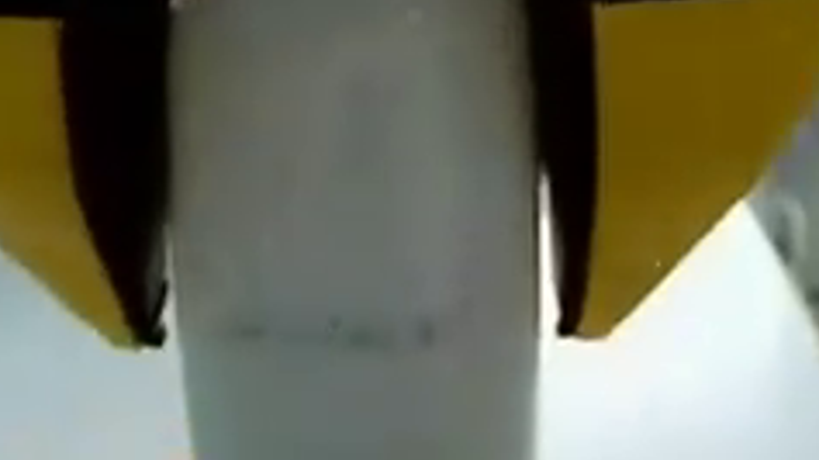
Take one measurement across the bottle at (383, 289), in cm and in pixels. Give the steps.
Real size ≈ 3.5 cm
Opposite edges: (170, 286), (539, 292)
Apparent size = sqrt((539 - 170)^2 + (292 - 286)^2) = 369 px
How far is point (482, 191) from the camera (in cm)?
6.0
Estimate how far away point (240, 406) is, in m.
0.066
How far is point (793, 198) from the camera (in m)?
1.664
